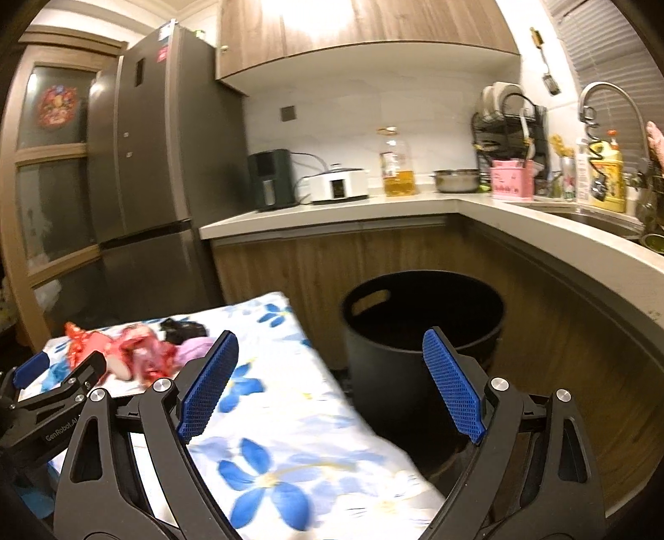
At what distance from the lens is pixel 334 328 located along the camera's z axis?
39.71 inches

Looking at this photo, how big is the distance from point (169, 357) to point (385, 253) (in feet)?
2.442

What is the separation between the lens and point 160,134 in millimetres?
707

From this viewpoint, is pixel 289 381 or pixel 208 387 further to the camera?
pixel 289 381

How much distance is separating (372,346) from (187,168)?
3.228 ft

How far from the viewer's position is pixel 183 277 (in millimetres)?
889

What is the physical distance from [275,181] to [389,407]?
111.9 centimetres

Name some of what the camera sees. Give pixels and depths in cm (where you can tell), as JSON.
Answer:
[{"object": "dish rack", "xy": [510, 135]}, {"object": "black bin", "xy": [422, 321], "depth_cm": 43.0}, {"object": "sink tap", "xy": [622, 93]}, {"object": "L-shaped counter", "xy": [544, 232], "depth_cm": 30.2}, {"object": "cooker", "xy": [337, 185], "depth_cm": 104.9}, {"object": "oil bottle", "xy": [396, 162], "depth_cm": 107.7}]

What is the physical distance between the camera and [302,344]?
1.340 ft

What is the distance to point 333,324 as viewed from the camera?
1.003 m

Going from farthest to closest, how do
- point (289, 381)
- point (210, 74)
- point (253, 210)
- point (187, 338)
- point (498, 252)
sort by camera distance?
1. point (253, 210)
2. point (210, 74)
3. point (498, 252)
4. point (187, 338)
5. point (289, 381)

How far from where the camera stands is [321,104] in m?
1.222

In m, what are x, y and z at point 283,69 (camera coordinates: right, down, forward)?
(-0.239, -0.997, 0.977)

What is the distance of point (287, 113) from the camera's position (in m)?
1.260

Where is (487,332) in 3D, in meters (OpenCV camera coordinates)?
(0.224, 0.091, 0.313)

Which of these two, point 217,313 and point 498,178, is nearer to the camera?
point 217,313

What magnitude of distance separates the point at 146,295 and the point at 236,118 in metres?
1.053

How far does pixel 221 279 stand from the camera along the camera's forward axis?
1.022m
